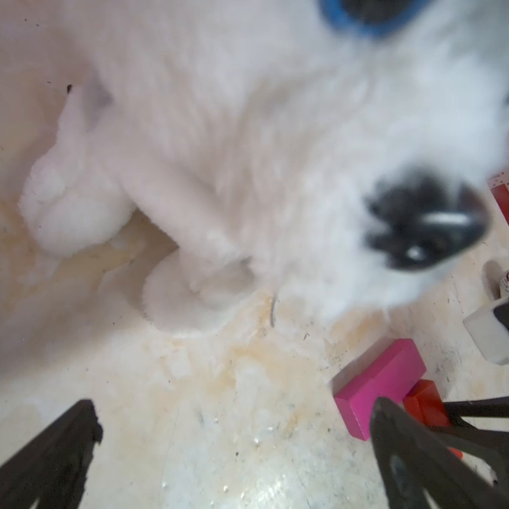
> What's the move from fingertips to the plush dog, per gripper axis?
Right 1.0 cm / up 8.4 cm / back 1.9 cm.
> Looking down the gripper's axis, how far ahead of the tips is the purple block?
Roughly 10.0 cm.
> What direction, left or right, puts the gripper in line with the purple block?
Right.
